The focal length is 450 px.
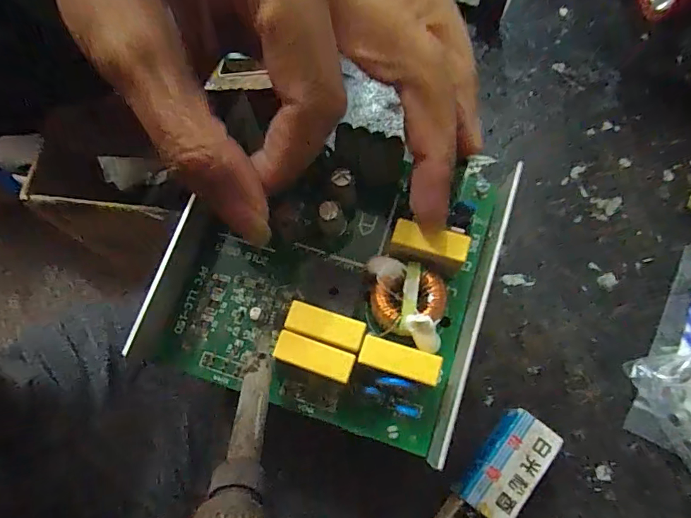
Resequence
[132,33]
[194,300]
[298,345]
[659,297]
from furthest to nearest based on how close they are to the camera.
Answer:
[659,297], [194,300], [298,345], [132,33]

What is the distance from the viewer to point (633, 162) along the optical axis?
257 mm

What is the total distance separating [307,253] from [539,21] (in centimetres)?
24.0

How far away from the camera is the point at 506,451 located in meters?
0.19

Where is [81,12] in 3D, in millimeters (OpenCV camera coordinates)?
(-71, -65, 122)

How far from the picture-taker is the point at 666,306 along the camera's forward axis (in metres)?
0.22

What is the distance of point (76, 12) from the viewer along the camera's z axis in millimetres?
123

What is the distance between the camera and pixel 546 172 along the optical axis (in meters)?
0.25

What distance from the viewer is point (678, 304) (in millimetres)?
224

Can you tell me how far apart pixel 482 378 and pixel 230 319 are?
126mm

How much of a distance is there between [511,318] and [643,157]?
12.7 cm

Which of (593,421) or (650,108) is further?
(650,108)

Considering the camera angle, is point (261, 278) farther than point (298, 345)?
Yes

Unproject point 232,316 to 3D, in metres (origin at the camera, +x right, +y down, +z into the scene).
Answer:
(-0.043, 0.022, 0.167)

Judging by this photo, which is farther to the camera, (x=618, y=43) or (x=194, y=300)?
(x=618, y=43)

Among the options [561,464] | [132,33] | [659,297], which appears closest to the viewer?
[132,33]

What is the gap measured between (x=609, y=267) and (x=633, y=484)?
0.10 m

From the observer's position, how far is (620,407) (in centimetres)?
20.7

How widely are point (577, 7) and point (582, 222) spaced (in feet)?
0.52

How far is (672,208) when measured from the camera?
0.806ft

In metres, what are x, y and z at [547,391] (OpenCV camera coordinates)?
(0.097, 0.064, 0.211)

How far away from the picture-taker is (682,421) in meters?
0.19

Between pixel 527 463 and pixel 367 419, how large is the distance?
80 millimetres
